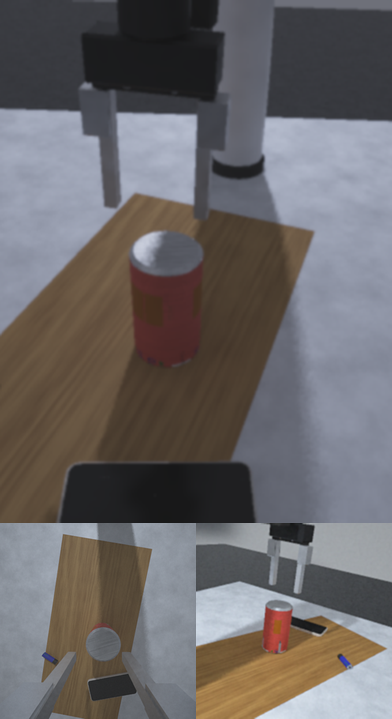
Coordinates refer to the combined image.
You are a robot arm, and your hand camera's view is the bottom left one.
How far does the arm still need to advance before the fingertips are even with the can? [centimeters]
4.0cm
What's the left-right and up-down distance between where the gripper is pointing and the battery? [centimeters]
left: 15.1cm, down: 7.6cm
Distance and direction, both horizontal and vertical, from the gripper's aim to the phone? [centimeters]
right: 3.8cm, down: 16.7cm
Would the tool's pointing direction hit within 2cm of the can? Reply YES or NO.
YES
How far is the battery in front of your fingers, counting only the direction they point? [centimeters]
15.0cm
